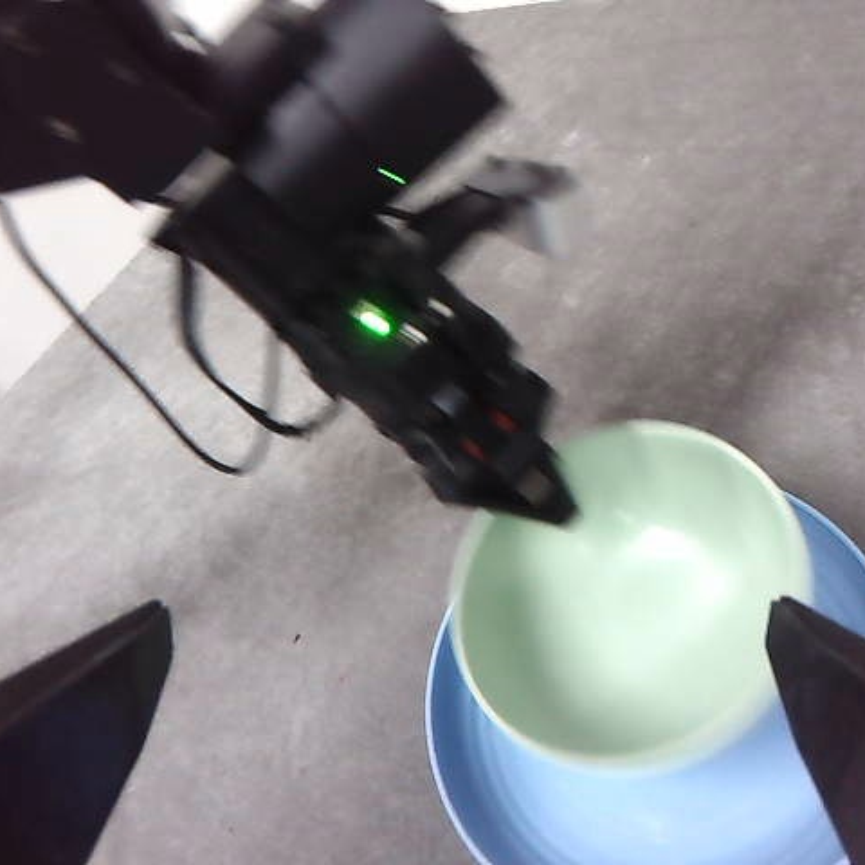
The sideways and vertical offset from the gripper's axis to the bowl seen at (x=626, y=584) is 2.6 inches right and 4.5 inches down.
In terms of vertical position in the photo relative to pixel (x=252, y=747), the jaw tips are further up.
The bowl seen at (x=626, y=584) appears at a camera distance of 13.5 inches.
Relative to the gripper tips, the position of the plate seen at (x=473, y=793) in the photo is lower.
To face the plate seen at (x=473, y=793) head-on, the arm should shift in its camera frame down.
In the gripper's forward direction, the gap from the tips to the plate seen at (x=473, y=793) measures 6.3 inches.
